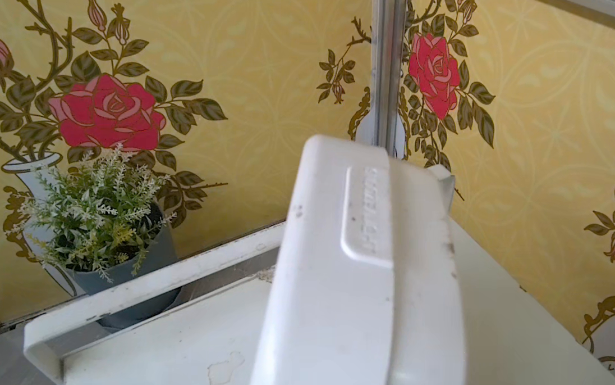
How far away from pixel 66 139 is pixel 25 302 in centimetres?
27.9

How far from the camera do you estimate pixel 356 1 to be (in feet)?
2.07

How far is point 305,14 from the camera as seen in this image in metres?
0.61

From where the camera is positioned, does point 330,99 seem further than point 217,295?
Yes

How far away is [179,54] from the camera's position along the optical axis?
56.8 cm

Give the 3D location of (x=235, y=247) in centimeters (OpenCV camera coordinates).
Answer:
(-3.2, 2.4, 17.5)

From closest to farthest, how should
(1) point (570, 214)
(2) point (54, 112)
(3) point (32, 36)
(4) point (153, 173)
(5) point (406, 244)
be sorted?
(5) point (406, 244) → (1) point (570, 214) → (3) point (32, 36) → (2) point (54, 112) → (4) point (153, 173)

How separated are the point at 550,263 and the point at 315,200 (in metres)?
0.53

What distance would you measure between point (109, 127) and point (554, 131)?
1.932 feet

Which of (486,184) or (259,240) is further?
(486,184)

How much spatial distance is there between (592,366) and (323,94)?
23.56 inches

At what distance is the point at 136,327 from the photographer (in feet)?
0.58

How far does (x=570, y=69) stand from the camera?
39.6cm

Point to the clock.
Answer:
(356, 331)

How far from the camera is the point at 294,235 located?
8.2 cm

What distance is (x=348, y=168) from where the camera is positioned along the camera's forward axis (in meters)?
0.10

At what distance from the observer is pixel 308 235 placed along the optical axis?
81mm

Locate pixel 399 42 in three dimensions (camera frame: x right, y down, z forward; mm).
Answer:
(163, -237, 664)
